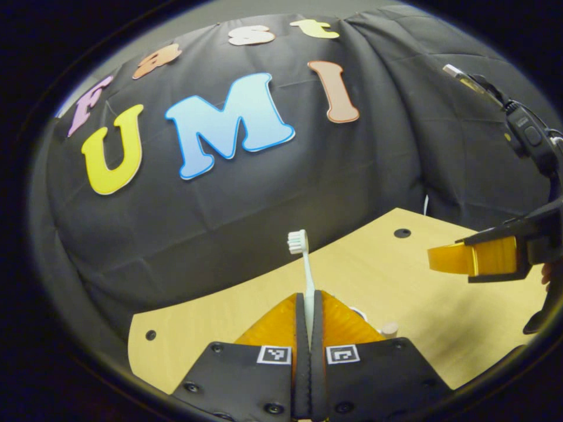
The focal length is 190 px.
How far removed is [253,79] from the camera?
489 mm

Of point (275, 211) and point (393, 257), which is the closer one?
point (393, 257)

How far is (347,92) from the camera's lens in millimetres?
496

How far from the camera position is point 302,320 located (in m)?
0.086

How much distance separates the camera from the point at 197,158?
0.510m

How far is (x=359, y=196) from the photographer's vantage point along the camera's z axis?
24.95 inches

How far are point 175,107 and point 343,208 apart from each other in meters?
0.711

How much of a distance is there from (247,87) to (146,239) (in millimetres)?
667

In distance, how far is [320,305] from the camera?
10.0 centimetres

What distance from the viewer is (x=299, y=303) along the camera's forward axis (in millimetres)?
107

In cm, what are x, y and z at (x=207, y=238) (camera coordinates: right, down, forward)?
(-23.8, 9.5, 55.8)

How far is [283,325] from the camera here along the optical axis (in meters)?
0.084

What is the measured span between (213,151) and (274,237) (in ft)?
1.189

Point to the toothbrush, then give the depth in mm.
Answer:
[309,302], 111 mm

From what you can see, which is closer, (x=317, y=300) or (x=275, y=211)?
(x=317, y=300)

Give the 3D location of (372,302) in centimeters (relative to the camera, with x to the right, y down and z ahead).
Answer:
(18.1, 21.6, 30.8)

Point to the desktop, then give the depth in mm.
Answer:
(377, 275), 375 mm

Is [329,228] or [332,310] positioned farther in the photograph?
[329,228]

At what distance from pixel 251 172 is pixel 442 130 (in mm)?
669
